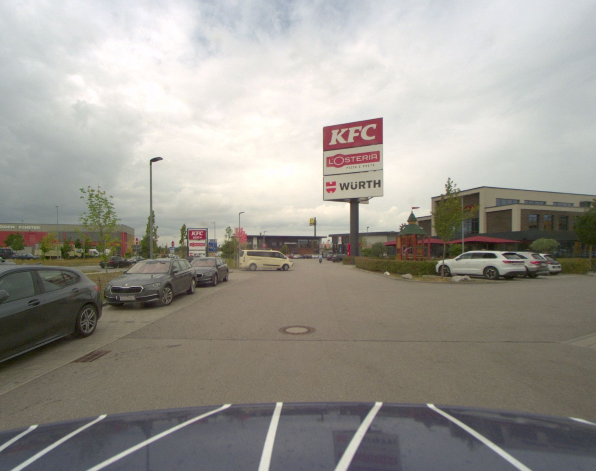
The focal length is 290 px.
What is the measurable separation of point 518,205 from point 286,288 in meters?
31.5

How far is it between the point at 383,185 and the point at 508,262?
2459 cm

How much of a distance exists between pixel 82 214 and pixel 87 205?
0.69 m

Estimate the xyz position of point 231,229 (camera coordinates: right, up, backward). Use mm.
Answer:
(-9865, 806, -42340)

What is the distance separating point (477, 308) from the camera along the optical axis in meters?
8.91

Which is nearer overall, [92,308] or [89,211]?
[92,308]

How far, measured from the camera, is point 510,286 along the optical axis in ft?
48.8

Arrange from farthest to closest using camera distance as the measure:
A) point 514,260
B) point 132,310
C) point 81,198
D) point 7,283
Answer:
1. point 514,260
2. point 81,198
3. point 132,310
4. point 7,283

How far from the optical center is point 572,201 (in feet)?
139

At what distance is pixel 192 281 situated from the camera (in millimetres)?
11380

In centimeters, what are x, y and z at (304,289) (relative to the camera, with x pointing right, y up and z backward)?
(23, -252, -1349)

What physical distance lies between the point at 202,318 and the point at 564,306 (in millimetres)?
10794

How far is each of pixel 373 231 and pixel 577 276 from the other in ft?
137

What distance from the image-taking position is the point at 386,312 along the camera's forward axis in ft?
27.3

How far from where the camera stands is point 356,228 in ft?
139

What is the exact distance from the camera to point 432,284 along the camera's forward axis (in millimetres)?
15984

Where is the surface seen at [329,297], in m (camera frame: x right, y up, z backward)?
(1.15, -2.38, -11.16)

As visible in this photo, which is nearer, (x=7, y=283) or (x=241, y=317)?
(x=7, y=283)

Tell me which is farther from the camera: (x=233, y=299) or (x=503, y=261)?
(x=503, y=261)

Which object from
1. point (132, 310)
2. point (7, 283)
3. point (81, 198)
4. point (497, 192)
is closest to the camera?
point (7, 283)

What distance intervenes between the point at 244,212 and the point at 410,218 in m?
16.2

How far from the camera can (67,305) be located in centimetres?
477

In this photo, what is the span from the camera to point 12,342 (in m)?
3.75
